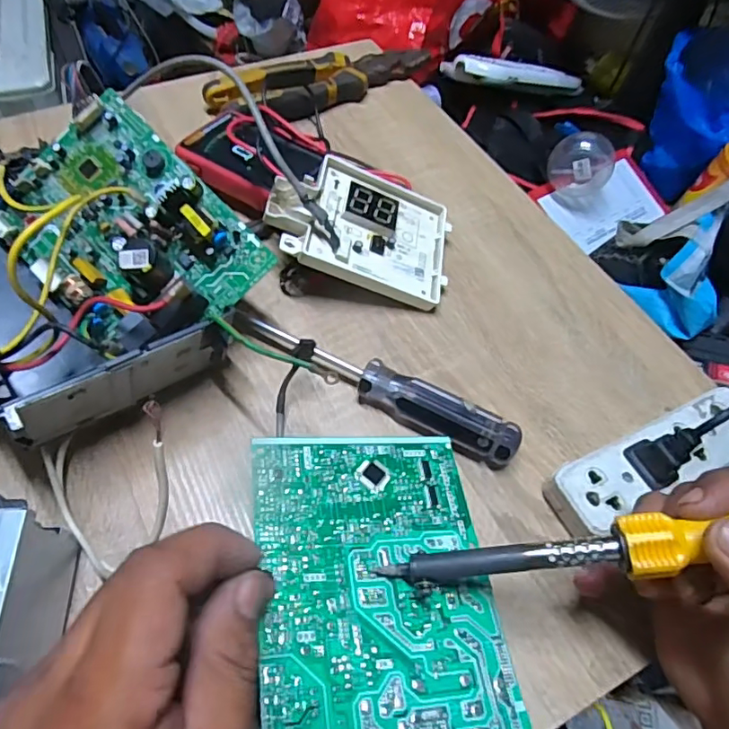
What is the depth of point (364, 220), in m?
0.381
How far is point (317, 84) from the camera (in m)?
0.504
